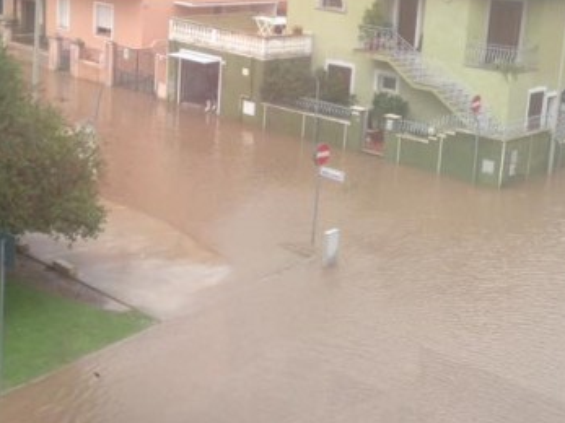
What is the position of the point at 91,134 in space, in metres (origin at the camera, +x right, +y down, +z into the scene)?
(-2.49, -1.02, 14.48)

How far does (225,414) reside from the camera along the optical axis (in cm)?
1065

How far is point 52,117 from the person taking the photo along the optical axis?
1312 centimetres

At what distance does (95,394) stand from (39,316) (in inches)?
80.5

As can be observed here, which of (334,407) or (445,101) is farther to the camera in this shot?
(445,101)

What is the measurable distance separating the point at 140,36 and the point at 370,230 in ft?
44.0

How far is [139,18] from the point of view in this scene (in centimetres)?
2844

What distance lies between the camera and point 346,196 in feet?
62.6

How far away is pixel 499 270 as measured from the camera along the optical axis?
50.9 ft

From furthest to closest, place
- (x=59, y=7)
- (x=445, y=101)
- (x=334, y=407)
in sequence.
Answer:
1. (x=59, y=7)
2. (x=445, y=101)
3. (x=334, y=407)

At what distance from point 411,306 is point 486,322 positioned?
102 cm

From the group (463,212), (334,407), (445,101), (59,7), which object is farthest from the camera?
(59,7)

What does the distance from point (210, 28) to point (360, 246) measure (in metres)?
10.7

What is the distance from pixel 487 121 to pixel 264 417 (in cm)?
1286

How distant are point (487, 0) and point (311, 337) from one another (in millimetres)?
12214

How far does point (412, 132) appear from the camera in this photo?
72.0ft

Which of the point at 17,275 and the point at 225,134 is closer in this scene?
the point at 17,275

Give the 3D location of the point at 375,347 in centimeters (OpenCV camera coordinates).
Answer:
(107, 156, 1241)

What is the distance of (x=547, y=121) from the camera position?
23610 millimetres

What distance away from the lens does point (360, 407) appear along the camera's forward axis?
10.9 m

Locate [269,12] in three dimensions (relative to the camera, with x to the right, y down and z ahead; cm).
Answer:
(-38, -583, 3153)

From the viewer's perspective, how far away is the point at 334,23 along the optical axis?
24.8m

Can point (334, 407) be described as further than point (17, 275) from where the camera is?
No
